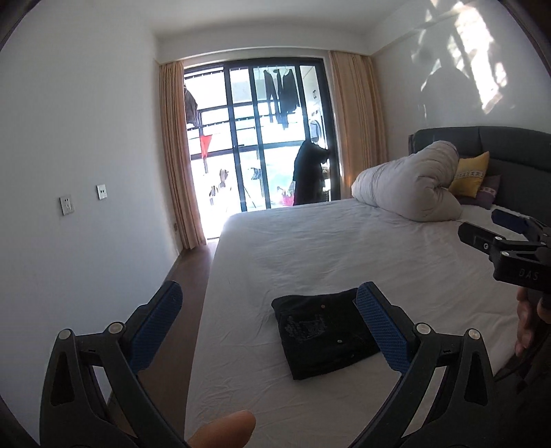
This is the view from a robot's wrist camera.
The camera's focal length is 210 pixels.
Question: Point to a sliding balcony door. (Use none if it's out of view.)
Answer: x=262, y=138

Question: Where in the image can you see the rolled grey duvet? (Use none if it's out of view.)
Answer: x=409, y=182

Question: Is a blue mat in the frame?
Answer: no

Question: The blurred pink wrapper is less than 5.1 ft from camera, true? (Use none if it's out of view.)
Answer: none

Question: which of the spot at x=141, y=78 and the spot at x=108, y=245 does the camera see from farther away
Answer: the spot at x=141, y=78

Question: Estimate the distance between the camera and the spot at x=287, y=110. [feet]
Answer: 9.9 ft

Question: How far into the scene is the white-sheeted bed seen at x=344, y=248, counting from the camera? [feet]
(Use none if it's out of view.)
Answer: 3.1 ft

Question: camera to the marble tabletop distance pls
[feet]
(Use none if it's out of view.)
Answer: none

